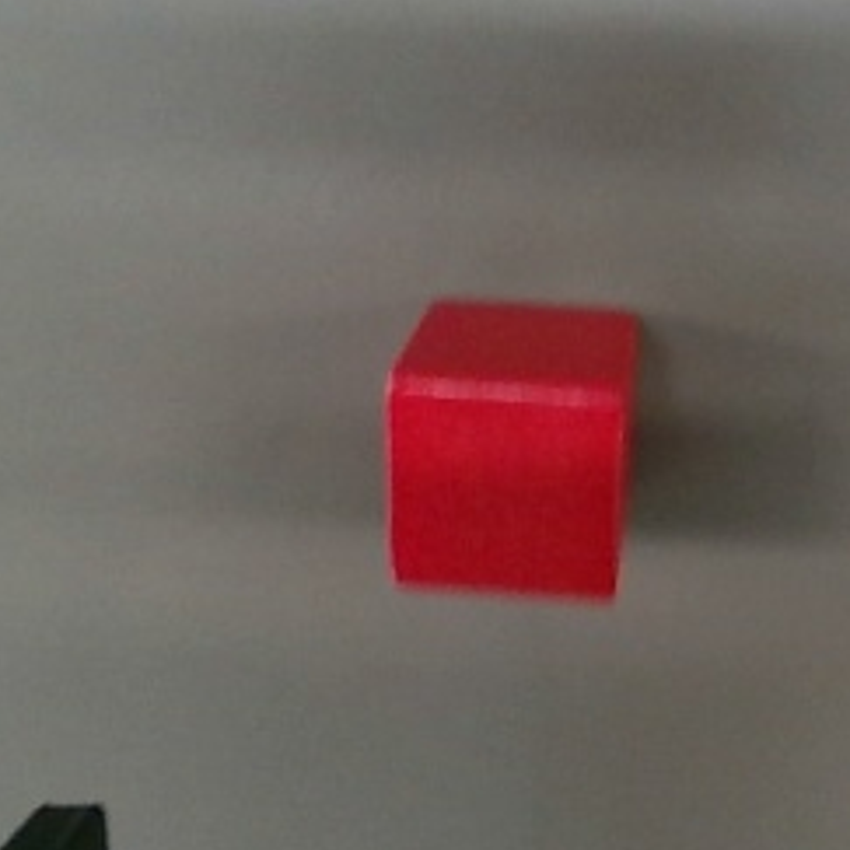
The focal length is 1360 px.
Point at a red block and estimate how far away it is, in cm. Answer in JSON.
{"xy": [512, 449], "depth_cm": 26.8}
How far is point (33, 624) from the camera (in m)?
0.346
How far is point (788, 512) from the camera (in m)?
0.322
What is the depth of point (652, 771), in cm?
34.9
